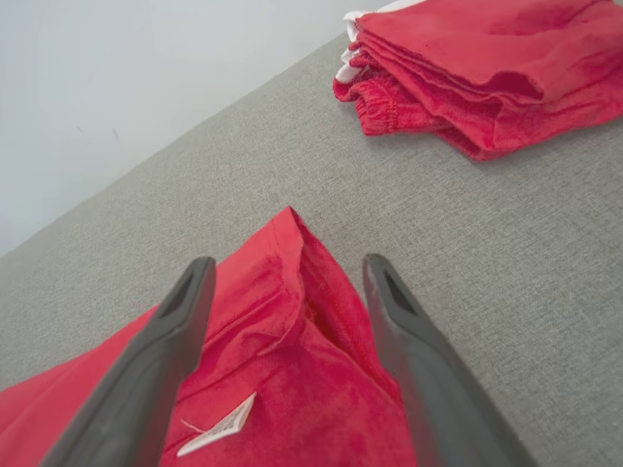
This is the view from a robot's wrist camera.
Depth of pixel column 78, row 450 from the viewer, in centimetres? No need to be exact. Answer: The camera sees pixel column 78, row 450 at a depth of 5 cm.
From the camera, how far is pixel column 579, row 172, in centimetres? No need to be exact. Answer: From where the picture was taken, pixel column 579, row 172 is about 18 cm away.
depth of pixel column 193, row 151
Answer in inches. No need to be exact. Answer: From the lens, pixel column 193, row 151 is about 15 in away.
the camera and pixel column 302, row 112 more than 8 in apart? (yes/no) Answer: Yes
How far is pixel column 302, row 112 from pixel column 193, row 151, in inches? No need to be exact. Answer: A string stretched from pixel column 302, row 112 to pixel column 193, row 151 would measure 5 in.
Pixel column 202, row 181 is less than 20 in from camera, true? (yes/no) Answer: Yes
